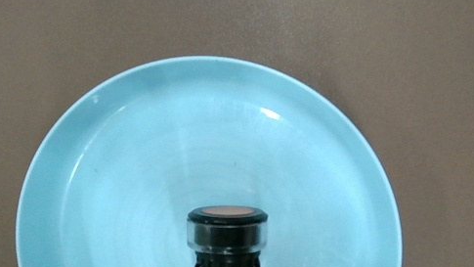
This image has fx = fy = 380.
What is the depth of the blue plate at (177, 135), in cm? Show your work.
Real span ≈ 17.8 cm
Edge pixels: (18, 205), (395, 203)
Span in the image = sqrt((395 - 18)^2 + (205 - 203)^2) = 377 px
Distance = focal length * real span / span in the image = 380 * 17.8 / 377 = 17.9 cm
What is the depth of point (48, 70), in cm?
19.2
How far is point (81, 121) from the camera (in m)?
0.179
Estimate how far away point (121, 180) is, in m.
0.192
